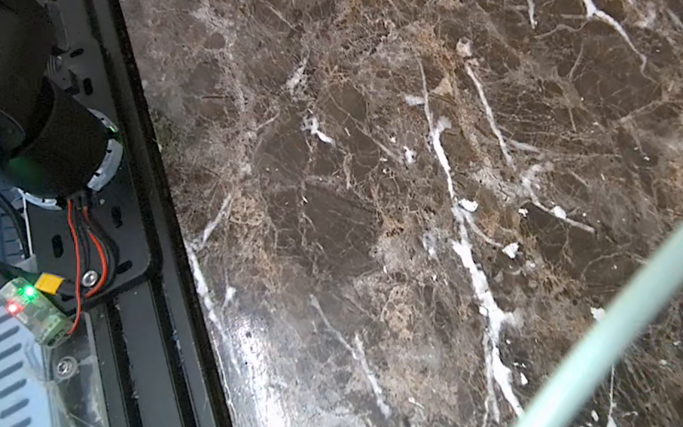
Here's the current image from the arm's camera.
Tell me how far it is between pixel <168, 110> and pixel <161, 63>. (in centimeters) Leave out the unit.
4.3
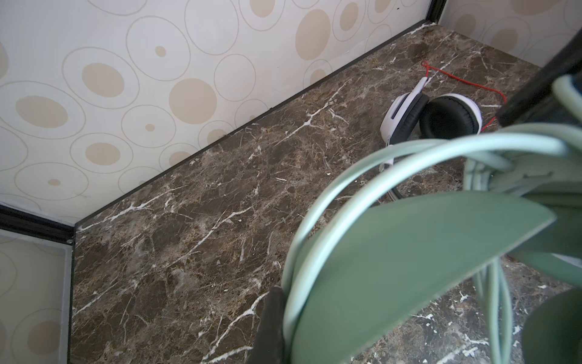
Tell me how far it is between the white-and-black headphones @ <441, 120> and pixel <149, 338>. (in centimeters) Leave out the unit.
62.4
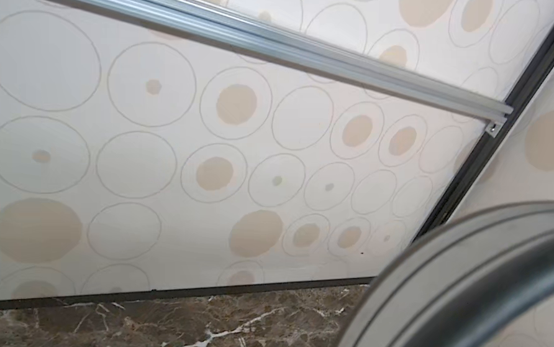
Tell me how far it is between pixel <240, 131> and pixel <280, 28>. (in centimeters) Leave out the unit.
15.2
